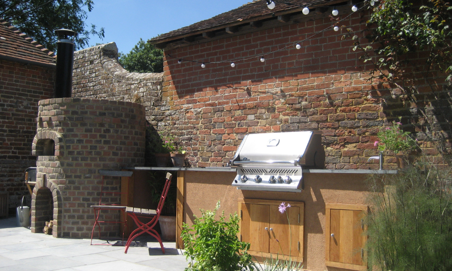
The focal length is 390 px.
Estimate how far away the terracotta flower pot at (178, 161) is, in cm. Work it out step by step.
Opposite edges: (170, 155), (185, 155)
Real span ≈ 30.5 cm
Span in pixels = 185 - 170 = 15 px
Depth = focal length × real span / span in pixels = 390 × 30.5 / 15 = 793.0 cm
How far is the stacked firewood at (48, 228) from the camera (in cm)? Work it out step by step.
Opposite edges: (50, 220), (47, 234)
Real span ≈ 27.3 cm
Span in pixels = √((50 - 47)² + (234 - 220)²) = 14 px
Depth = focal length × real span / span in pixels = 390 × 27.3 / 14 = 760.5 cm
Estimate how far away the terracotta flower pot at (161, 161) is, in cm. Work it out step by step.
Opposite edges: (154, 155), (169, 155)
Real span ≈ 30.8 cm
Span in pixels = 169 - 154 = 15 px
Depth = focal length × real span / span in pixels = 390 × 30.8 / 15 = 800.8 cm
